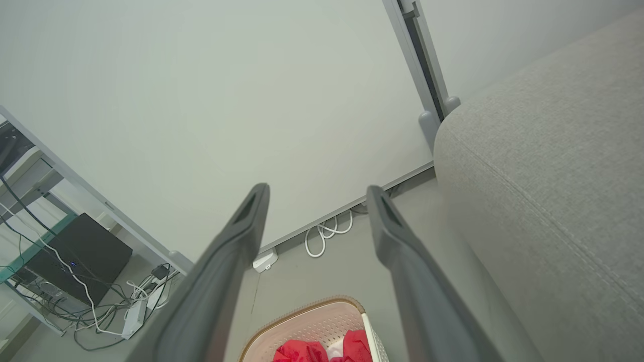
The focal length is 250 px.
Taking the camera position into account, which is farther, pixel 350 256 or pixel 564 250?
pixel 350 256

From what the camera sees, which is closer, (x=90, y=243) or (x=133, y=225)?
(x=133, y=225)

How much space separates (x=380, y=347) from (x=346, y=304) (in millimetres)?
91

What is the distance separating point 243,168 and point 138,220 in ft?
1.366

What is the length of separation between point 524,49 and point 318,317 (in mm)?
827

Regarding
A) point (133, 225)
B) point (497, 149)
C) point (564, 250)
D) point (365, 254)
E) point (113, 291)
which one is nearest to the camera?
point (564, 250)

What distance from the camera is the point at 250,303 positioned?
0.821m

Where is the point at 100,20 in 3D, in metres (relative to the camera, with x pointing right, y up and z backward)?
(-0.489, 0.352, -0.519)

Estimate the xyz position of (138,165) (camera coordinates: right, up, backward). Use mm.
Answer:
(-524, 39, -697)

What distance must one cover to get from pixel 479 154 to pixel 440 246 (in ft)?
1.236

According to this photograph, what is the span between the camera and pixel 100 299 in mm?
1459

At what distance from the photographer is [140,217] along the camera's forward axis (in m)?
0.790

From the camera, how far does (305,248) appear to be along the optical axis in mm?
877

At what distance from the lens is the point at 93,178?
70.7 centimetres

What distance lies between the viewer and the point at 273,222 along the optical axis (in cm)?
83.4

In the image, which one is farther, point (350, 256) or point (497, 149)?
point (350, 256)

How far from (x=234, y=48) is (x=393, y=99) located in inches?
16.35

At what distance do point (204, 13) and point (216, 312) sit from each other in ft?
2.163

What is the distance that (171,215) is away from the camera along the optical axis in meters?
0.793

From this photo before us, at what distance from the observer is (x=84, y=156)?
0.673 metres

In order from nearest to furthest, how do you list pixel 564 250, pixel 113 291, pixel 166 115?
1. pixel 564 250
2. pixel 166 115
3. pixel 113 291

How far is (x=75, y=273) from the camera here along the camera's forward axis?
1408mm

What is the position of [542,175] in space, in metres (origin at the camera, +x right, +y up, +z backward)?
(0.222, 0.003, -0.238)
